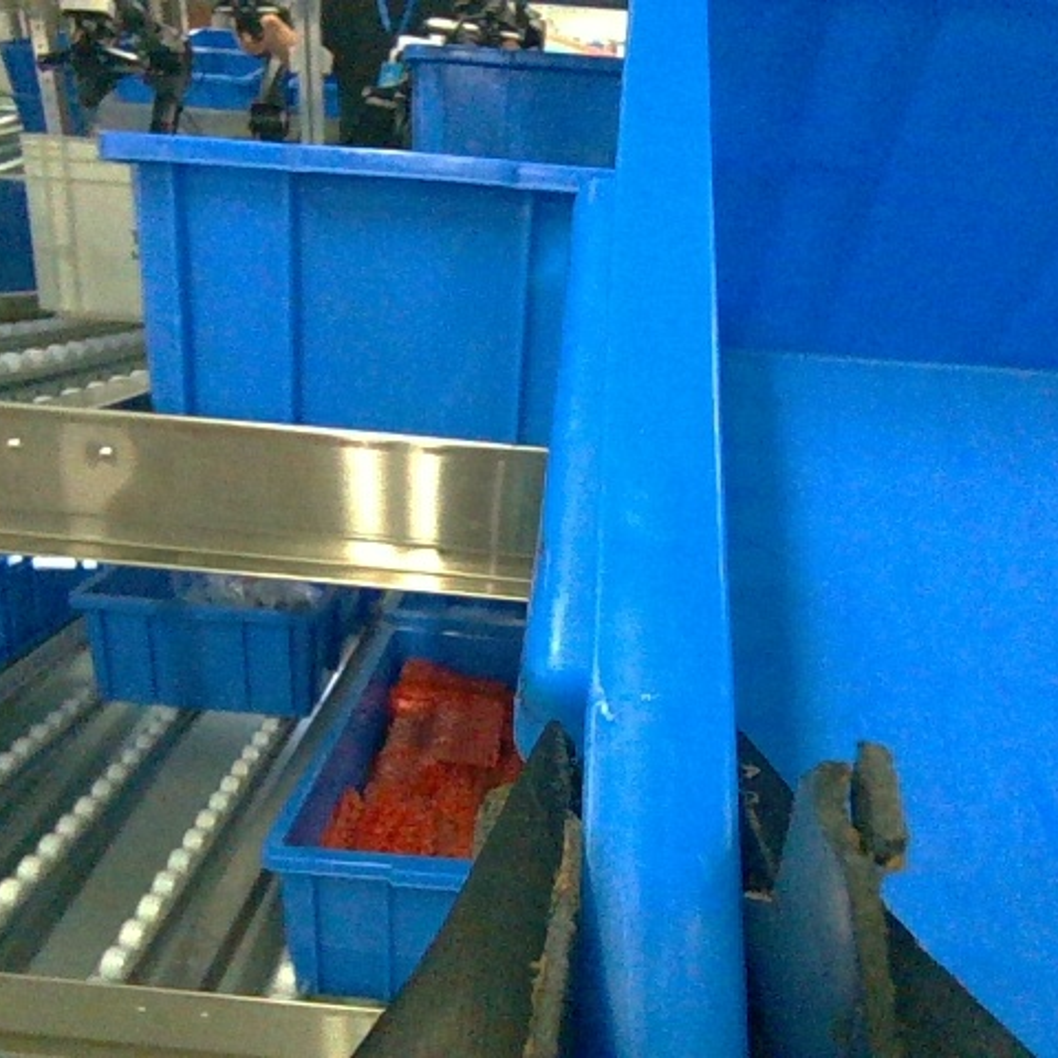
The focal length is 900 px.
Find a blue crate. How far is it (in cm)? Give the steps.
Location: (164, 651)
Edge pixels: (90, 630), (335, 657)
Apparent span = sqrt((335 - 90)**2 + (657 - 630)**2) = 246 px
Actual span ~ 33.8 cm
Depth = focal length * actual span / apparent span = 900 * 33.8 / 246 = 123.7 cm
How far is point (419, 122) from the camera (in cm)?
101.0
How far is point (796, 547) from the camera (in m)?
0.279
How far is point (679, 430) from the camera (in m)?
0.105
